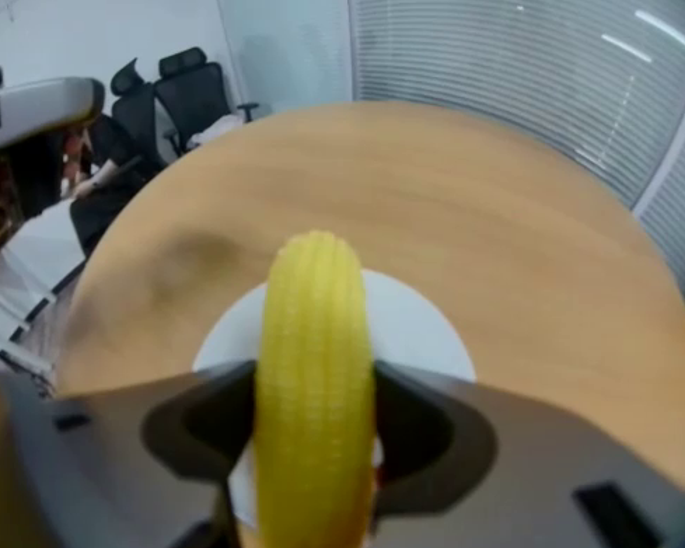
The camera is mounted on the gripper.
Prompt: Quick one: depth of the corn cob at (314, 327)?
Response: approx. 80 mm

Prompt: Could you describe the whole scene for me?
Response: A gripper is holding a yellow corn cob upright above a white round plate on a light wooden table. Behind the table are black office chairs and a person who is partly in view on the left. Glass panels with blinds run along the back and right side of the room.

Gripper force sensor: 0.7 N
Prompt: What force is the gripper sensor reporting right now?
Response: 0.7 N

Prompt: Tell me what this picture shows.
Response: It shows a gripper holding a yellow corn cob over a round wooden table in an office-like room.

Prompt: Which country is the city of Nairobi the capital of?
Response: Nairobi is the capital of Kenya.

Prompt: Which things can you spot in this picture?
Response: I can see a corn cob, a gripper, a white plate, a round wooden table, office chairs, window blinds and part of a person.

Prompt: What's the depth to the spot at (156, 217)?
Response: approx. 205 mm

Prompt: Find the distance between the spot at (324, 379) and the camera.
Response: approx. 75 mm

